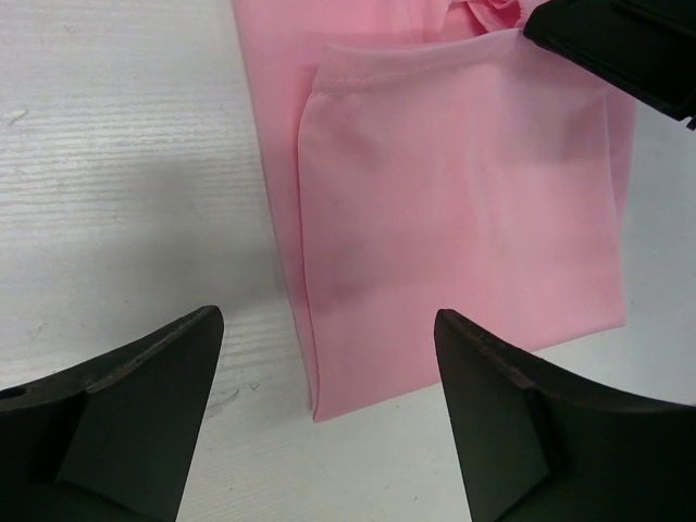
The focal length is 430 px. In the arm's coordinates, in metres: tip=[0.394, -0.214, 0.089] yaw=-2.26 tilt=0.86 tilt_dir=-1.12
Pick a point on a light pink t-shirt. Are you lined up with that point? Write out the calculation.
Light pink t-shirt: pixel (460, 179)
Spot straight below the gripper: (275, 287)
Offset right in the image ≈ 0.103 m
Offset up in the image ≈ 0.054 m
Image right, in the arm's axes = (cos(yaw), sin(yaw)) = (cos(-2.26), sin(-2.26)) = (-0.636, -0.772)
Image up, in the arm's axes = (-sin(yaw), cos(yaw)) = (0.772, -0.636)
Move = offset right * image right + offset up * image up = 0.103 * (-0.636, -0.772) + 0.054 * (0.772, -0.636) = (-0.024, -0.114) m
Goal = tip + move = (0.394, -0.214) + (-0.024, -0.114) = (0.370, -0.328) m
Distance to move = sqrt((-0.024)^2 + (-0.114)^2) = 0.116 m
Lined up (within 0.02 m)? 0.116 >= 0.02, so no
